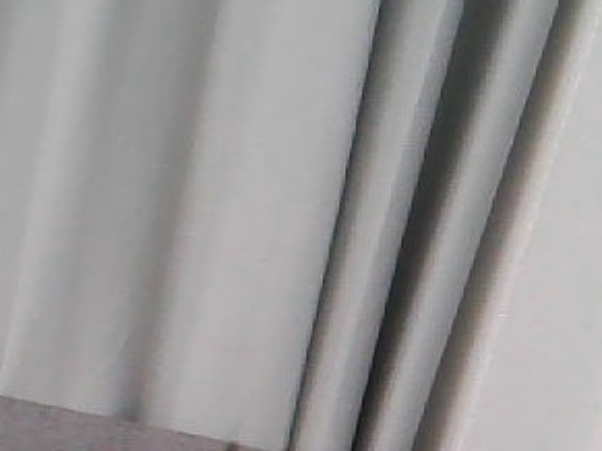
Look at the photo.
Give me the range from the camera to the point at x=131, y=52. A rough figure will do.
73 cm.
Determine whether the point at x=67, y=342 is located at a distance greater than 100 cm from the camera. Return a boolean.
False
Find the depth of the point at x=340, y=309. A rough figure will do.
79 cm.
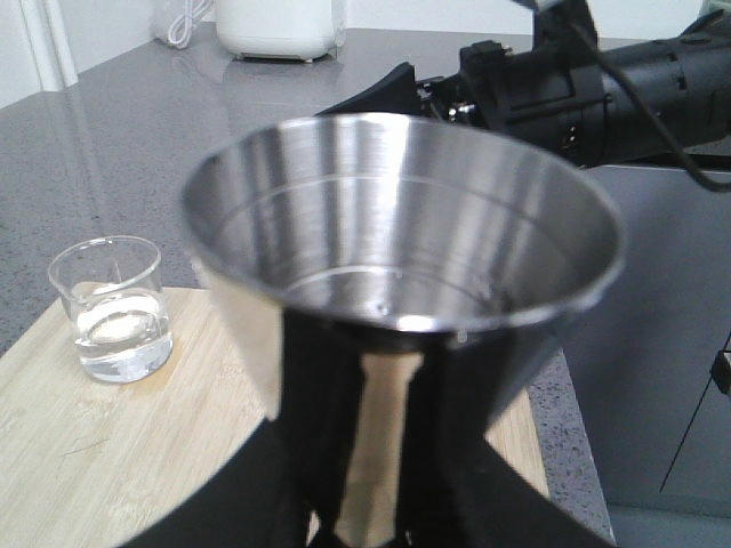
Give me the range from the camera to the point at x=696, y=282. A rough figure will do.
84 cm.
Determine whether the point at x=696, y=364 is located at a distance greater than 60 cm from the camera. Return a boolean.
True
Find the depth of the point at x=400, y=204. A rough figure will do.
11 cm.
